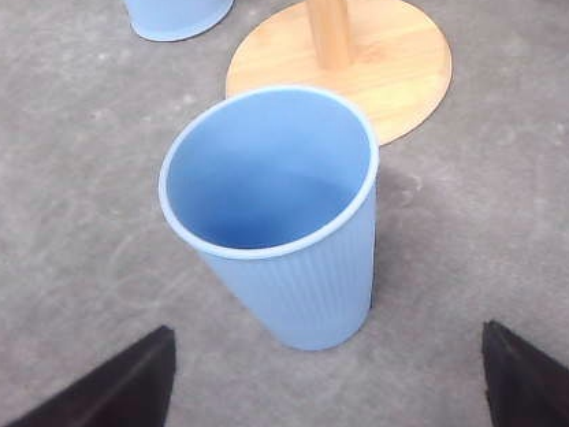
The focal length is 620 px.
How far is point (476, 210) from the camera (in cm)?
33.2
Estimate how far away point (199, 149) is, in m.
0.25
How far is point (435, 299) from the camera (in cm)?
30.4
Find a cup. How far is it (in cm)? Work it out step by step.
Location: (267, 181)
Edge pixels: (261, 321), (272, 86)
Size in pixels = sqrt((272 - 261)**2 + (321 - 86)**2) = 235 px
True size ~ 9.9 cm
Depth = focal length * true size / size in pixels = 620 * 9.9 / 235 = 26.1 cm
